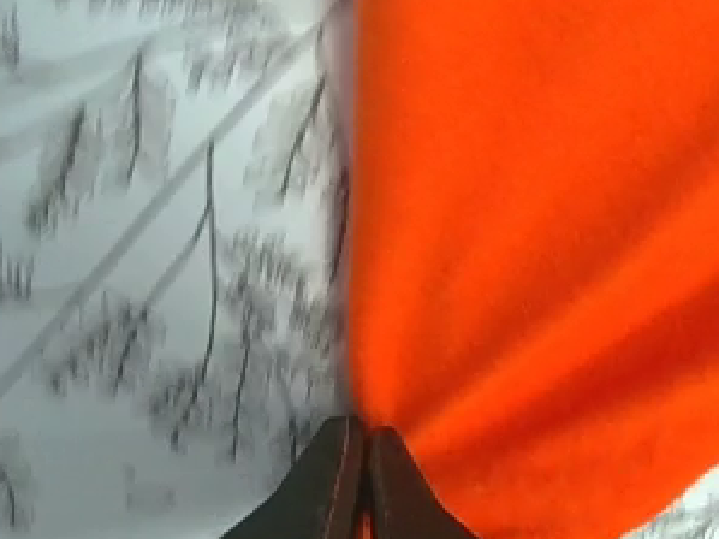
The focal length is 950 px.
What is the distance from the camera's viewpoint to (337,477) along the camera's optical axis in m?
0.114

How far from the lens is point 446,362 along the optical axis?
0.145 meters

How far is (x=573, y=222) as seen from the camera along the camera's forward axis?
139 mm

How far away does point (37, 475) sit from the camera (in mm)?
140

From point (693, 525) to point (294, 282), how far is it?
3.86 inches

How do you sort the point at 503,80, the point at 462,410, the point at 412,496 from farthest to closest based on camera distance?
the point at 462,410 > the point at 503,80 > the point at 412,496

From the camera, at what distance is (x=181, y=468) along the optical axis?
146 millimetres

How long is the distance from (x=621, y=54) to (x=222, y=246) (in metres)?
0.061

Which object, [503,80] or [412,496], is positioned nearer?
[412,496]

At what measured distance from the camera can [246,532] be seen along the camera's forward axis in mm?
95

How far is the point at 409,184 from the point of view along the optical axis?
0.130 meters

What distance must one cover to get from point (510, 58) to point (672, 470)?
82 mm

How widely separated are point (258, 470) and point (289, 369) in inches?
0.75

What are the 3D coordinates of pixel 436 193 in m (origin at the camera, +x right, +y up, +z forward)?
(0.011, 0.010, 0.132)

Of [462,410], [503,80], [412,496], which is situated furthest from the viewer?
[462,410]

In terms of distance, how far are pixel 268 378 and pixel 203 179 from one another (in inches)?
1.31

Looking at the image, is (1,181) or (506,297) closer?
(1,181)

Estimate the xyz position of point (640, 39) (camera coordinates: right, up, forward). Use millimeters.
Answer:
(38, 31, 130)

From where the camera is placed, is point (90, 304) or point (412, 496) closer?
point (412, 496)

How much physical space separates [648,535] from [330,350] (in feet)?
0.260

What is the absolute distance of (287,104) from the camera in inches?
4.89

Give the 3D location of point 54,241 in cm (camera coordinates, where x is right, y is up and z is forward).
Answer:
(-4.0, 0.4, 12.5)

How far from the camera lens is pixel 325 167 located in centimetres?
12.9
